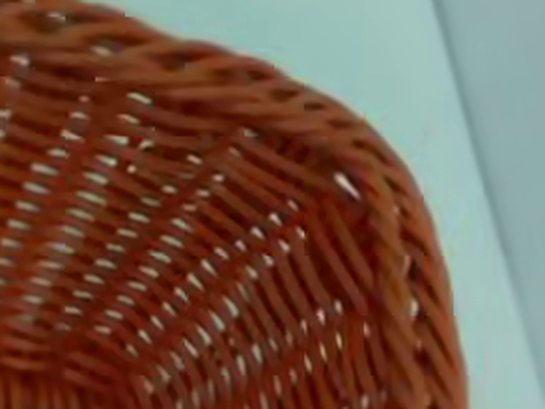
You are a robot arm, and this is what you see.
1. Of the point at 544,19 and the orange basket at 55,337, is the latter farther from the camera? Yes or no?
No
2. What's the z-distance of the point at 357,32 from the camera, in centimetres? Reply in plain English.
The z-distance from the camera to the point at 357,32 is 48.3 centimetres.
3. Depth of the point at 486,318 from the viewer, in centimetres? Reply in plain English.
The z-distance from the camera to the point at 486,318 is 40.0 centimetres.
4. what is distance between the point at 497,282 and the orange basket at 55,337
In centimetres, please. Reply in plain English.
distance from the point at 497,282 to the orange basket at 55,337 is roughly 18.3 centimetres
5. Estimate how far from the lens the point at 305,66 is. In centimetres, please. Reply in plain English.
The point at 305,66 lies at roughly 45.0 centimetres from the camera.
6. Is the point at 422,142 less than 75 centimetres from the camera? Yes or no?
Yes
